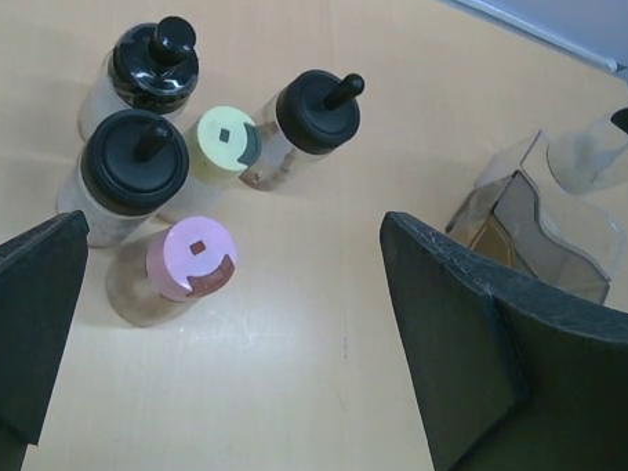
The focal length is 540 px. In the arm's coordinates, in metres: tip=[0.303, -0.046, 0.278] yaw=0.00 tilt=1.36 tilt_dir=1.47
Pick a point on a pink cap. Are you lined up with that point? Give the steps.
Pink cap: at (192, 256)
Going straight down, the gripper lands at: (70, 340)
Offset right in the image ~ 0.046 m
Offset up in the image ~ 0.037 m
Image right, in the arm's axes = (cos(yaw), sin(yaw)) = (cos(0.00), sin(0.00)) = (1.000, 0.000)
Image up, in the arm's axes = (-sin(yaw), cos(yaw)) = (0.000, 1.000)
Move = offset right * image right + offset up * image up = 0.046 * (1.000, 0.000) + 0.037 * (0.000, 1.000) = (0.046, 0.037) m
New position = tip + move = (0.303, -0.046) + (0.046, 0.037) = (0.349, -0.009) m
Distance to move = sqrt(0.046**2 + 0.037**2) = 0.059 m
Lined up (within 0.02 m)? 0.059 >= 0.02, so no
